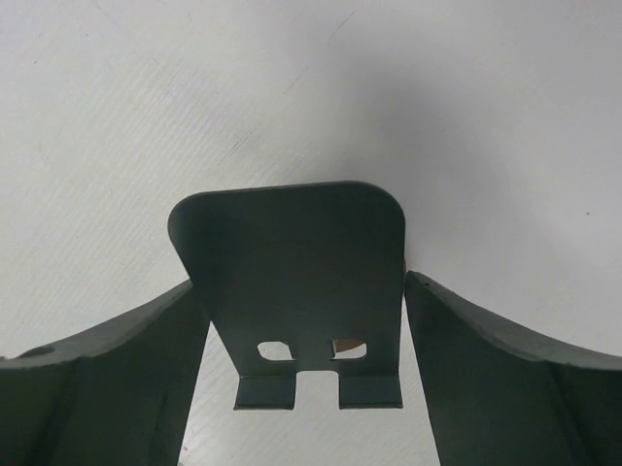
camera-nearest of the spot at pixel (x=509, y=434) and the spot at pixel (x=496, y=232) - the spot at pixel (x=509, y=434)
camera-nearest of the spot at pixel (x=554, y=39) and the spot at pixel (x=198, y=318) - the spot at pixel (x=198, y=318)
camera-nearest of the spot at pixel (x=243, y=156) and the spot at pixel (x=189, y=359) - the spot at pixel (x=189, y=359)
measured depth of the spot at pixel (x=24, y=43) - 21.2 centimeters
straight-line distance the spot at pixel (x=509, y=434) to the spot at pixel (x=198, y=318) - 10.1 centimeters
